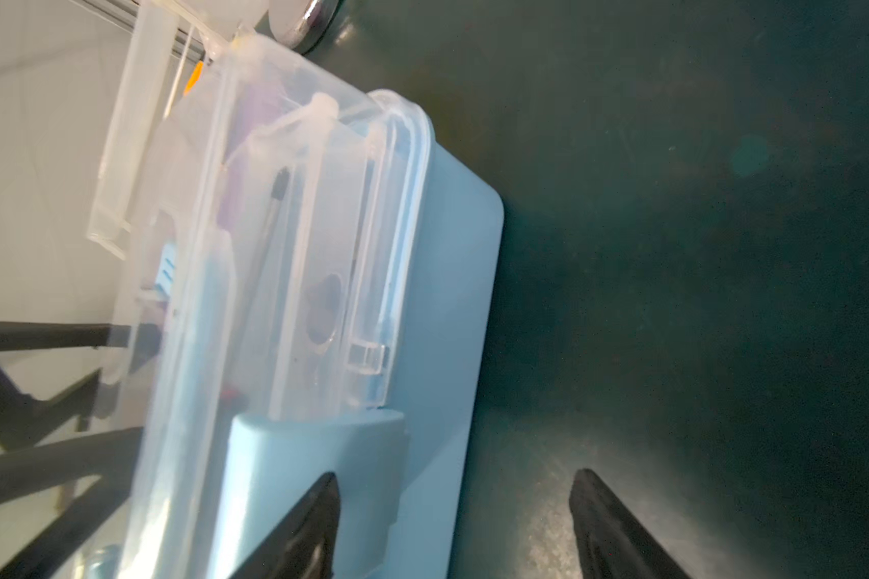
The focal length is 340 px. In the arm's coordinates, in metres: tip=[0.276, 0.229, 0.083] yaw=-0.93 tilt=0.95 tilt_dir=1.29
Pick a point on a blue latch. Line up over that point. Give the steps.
Blue latch: at (316, 454)
Going straight down, the gripper lands at: (552, 460)
Error right in the picture ~ -0.027 m
Error up in the picture ~ 0.010 m
Picture right, in the arm's axes = (cos(yaw), sin(yaw)) = (cos(-0.93), sin(-0.93)) = (0.598, -0.802)
Picture up, in the arm's axes = (-sin(yaw), cos(yaw)) = (0.802, 0.598)
Move = error right * picture right + error up * picture up = -0.027 * (0.598, -0.802) + 0.010 * (0.802, 0.598) = (-0.008, 0.028) m
New position = tip + move = (0.276, 0.229) + (-0.008, 0.028) = (0.268, 0.257) m
Distance to move = sqrt((-0.008)**2 + 0.028**2) = 0.029 m
Lined up before moving (within 0.02 m)? 0.029 >= 0.02, so no
